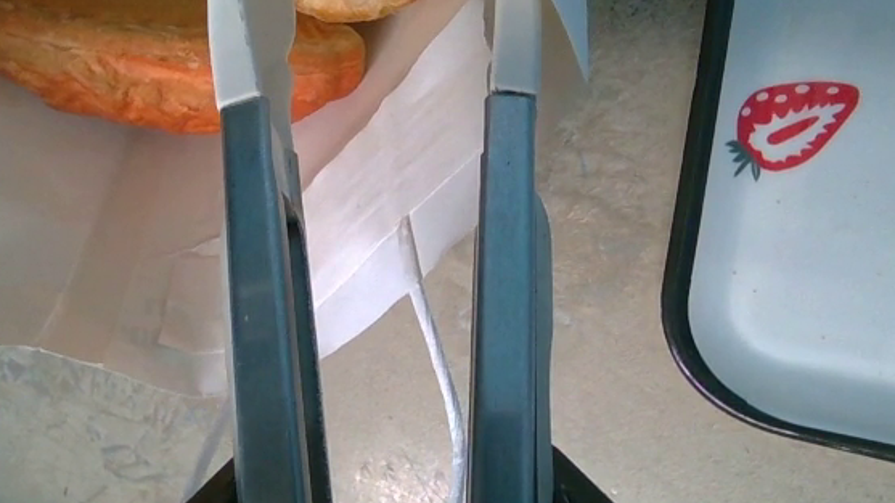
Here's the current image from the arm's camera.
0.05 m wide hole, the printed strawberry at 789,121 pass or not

yes

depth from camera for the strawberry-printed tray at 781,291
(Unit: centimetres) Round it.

The depth is 22 cm.

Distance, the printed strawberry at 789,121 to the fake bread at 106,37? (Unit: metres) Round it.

My estimate is 0.23 m.

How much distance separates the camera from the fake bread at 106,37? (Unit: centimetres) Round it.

18 cm.

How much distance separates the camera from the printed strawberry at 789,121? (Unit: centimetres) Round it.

The printed strawberry at 789,121 sits about 22 cm away.

